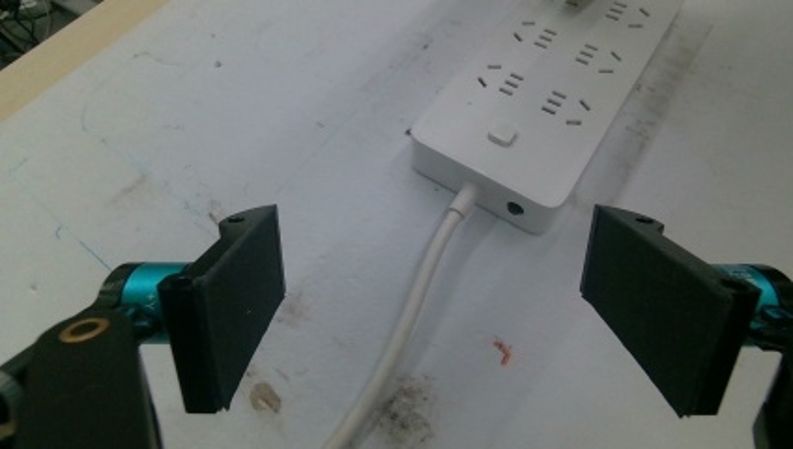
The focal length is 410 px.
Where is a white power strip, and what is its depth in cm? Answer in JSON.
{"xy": [511, 130], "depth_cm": 20.6}
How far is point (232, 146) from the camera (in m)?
0.255
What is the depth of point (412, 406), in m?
0.176
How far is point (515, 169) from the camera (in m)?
0.197
